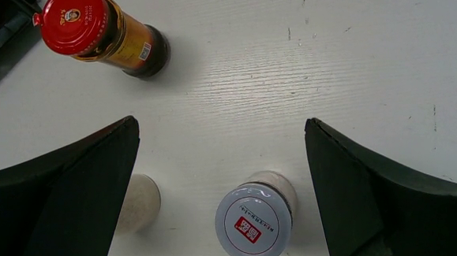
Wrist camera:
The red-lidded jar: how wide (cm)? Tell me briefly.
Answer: Width-wise, the red-lidded jar comes in at 5.8 centimeters.
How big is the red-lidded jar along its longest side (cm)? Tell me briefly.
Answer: In the real world, the longest dimension of the red-lidded jar is about 13.8 centimeters.
